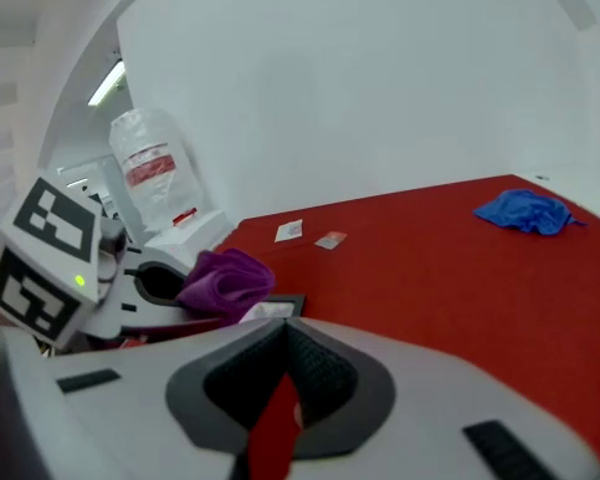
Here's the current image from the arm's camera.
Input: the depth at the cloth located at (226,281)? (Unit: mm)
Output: Around 162 mm.
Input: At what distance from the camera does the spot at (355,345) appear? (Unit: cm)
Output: 7.8 cm or so.
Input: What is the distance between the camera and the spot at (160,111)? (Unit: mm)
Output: Somewhere near 487 mm.
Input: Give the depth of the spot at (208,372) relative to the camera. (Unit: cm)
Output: About 5.4 cm from the camera.
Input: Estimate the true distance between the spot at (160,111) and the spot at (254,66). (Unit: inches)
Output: Estimated: 15.1 in.
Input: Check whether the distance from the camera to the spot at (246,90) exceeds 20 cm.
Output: yes
